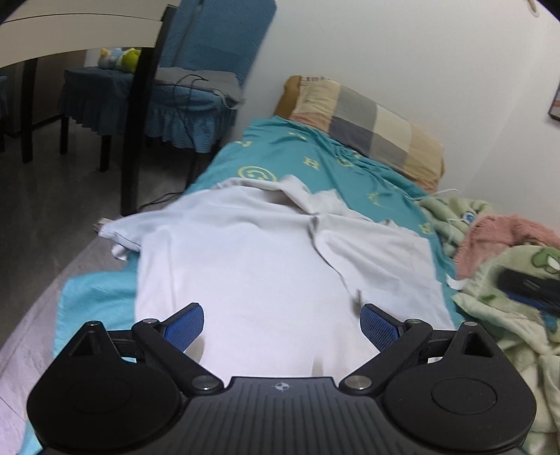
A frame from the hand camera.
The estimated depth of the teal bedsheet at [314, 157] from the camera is 66.9 centimeters.
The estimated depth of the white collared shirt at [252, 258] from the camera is 29.0 centimeters.
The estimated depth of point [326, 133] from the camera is 84.6 centimeters.
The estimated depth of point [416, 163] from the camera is 92.7 centimeters.
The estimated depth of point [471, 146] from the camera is 105.8 centimeters.
